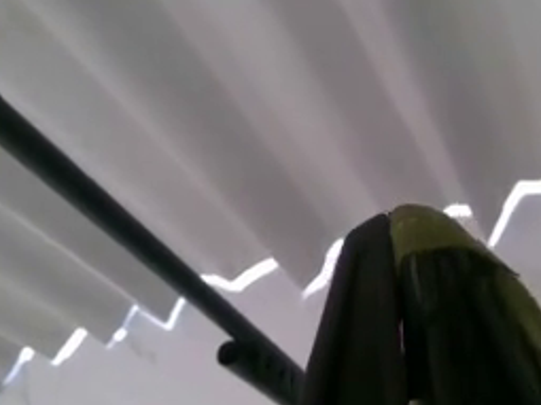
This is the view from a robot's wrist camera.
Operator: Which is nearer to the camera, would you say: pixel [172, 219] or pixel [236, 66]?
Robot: Pixel [236, 66], I think.
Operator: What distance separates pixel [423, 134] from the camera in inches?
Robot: Depth: 49.9 in.
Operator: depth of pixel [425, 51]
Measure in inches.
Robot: I'd estimate 44.3 in.
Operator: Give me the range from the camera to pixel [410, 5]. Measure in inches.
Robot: The camera is 41.9 in from pixel [410, 5].
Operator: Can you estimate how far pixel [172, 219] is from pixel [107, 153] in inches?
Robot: Roughly 8.6 in in a straight line.
